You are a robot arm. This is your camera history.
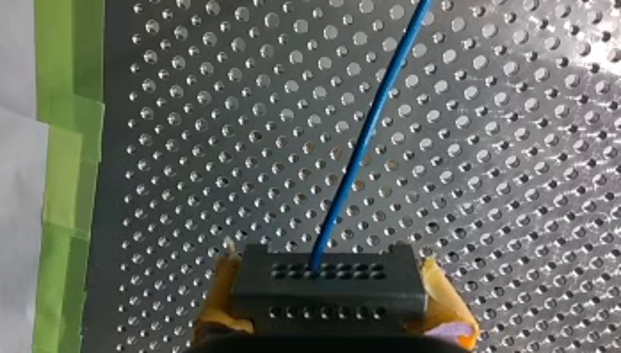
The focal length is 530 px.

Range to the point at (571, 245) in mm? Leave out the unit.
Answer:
383
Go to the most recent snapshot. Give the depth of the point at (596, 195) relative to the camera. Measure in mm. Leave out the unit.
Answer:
370
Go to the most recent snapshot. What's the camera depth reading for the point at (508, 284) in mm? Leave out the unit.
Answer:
399
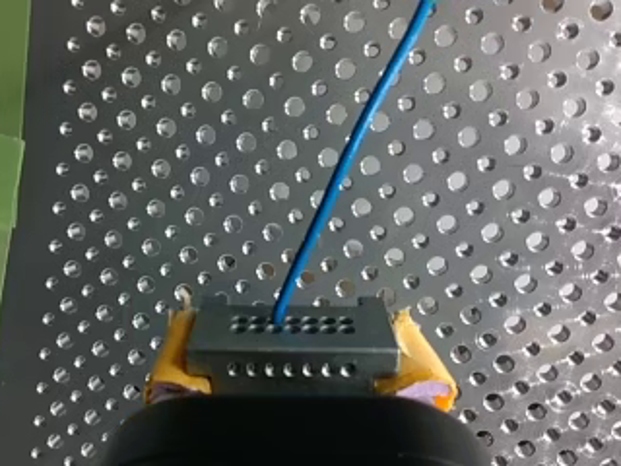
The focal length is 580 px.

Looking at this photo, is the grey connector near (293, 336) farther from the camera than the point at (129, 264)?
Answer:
no
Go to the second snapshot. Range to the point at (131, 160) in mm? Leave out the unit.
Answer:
286
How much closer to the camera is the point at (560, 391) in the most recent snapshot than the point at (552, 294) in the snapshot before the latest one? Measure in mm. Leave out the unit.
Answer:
115
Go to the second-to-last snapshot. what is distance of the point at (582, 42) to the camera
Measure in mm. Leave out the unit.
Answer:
341
